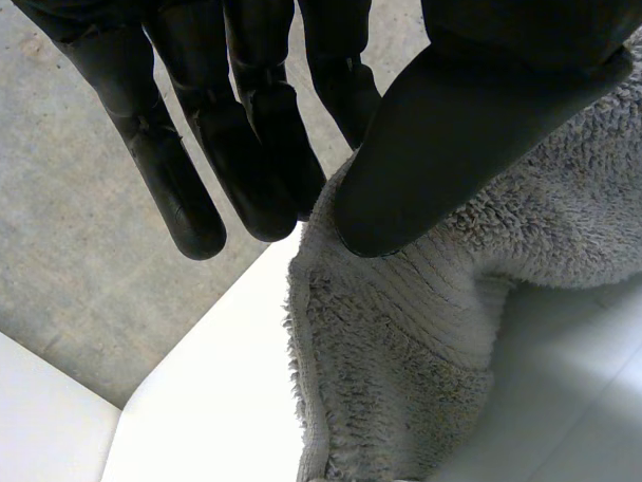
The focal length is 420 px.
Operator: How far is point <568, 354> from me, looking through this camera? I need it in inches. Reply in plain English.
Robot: The z-distance from the camera to point <568, 354> is 6.6 in.
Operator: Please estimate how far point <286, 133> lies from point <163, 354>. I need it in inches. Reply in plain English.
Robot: distance from point <286, 133> to point <163, 354> is roughly 23.2 in
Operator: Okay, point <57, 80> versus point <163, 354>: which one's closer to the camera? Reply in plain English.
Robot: Of point <163, 354> and point <57, 80>, the one nearer the lens is point <57, 80>.
